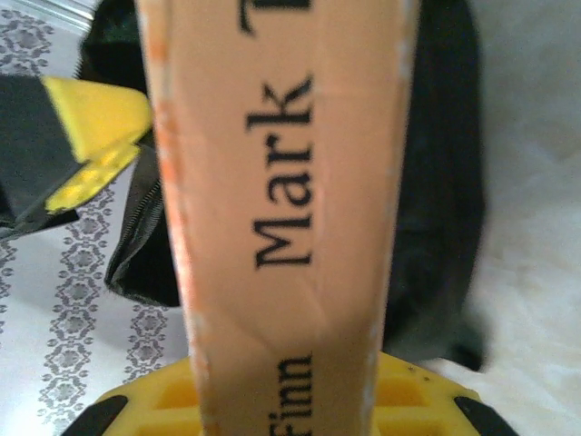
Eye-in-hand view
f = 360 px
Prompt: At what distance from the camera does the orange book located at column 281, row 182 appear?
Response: Somewhere near 0.050 m.

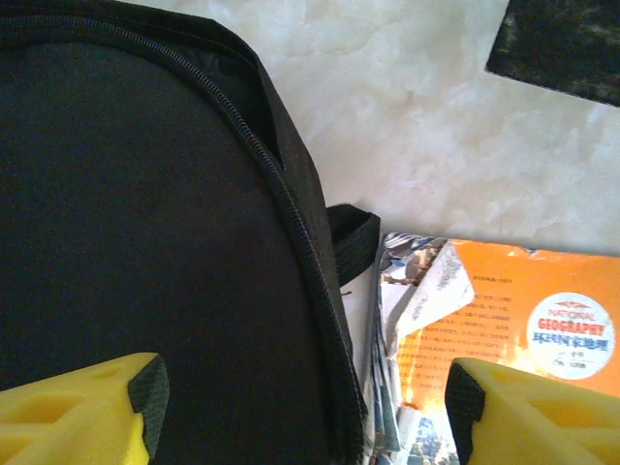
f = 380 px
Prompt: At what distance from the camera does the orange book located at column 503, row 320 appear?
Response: Somewhere near 0.228 m.

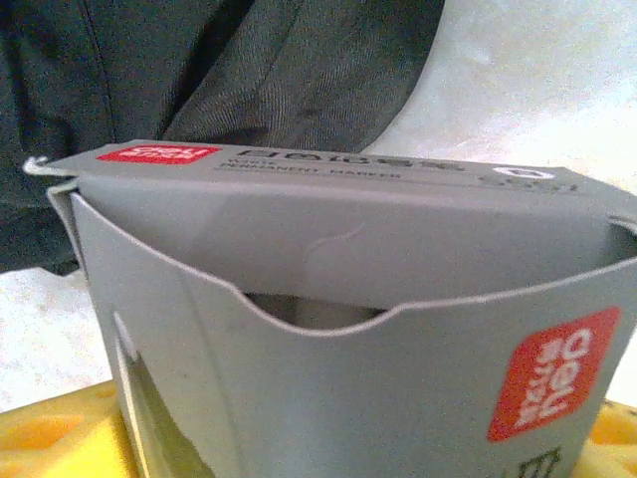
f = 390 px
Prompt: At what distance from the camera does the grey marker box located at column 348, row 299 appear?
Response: Somewhere near 0.058 m.

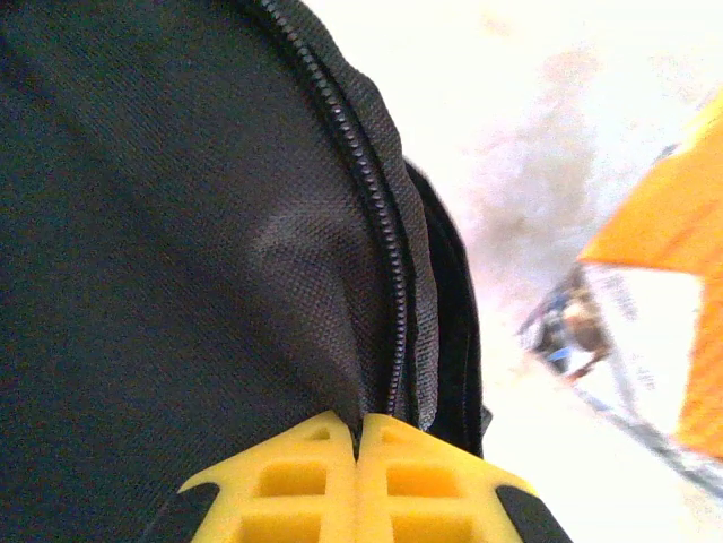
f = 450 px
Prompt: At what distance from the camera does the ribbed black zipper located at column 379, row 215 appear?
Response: Somewhere near 0.094 m.

